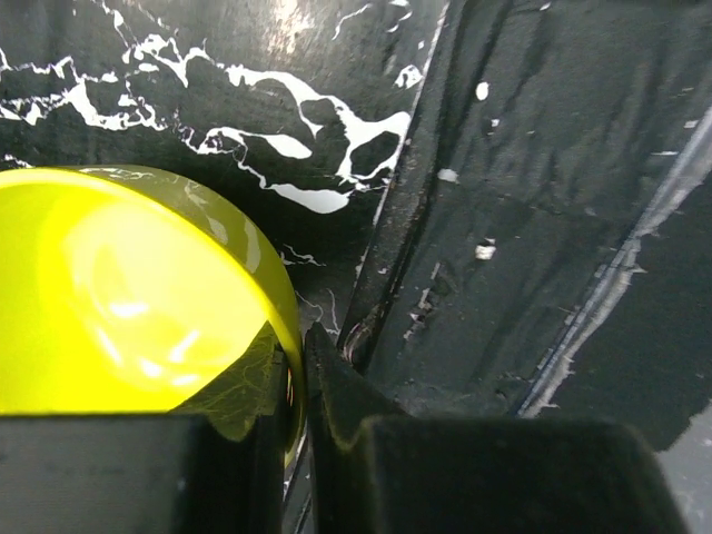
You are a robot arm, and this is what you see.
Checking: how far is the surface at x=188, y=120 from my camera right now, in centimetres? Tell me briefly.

The camera sees the surface at x=188, y=120 at a depth of 15.4 cm.

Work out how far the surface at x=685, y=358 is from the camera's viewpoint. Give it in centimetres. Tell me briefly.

The depth of the surface at x=685, y=358 is 17.6 cm.

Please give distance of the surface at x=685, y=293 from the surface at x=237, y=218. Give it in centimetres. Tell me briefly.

distance from the surface at x=685, y=293 to the surface at x=237, y=218 is roughly 14.5 cm

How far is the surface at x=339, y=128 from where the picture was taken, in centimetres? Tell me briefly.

From the viewpoint of this photo, the surface at x=339, y=128 is 15.2 cm away.

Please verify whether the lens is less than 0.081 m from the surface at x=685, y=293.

no

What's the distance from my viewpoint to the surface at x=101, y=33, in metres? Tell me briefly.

The surface at x=101, y=33 sits 0.144 m from the camera.

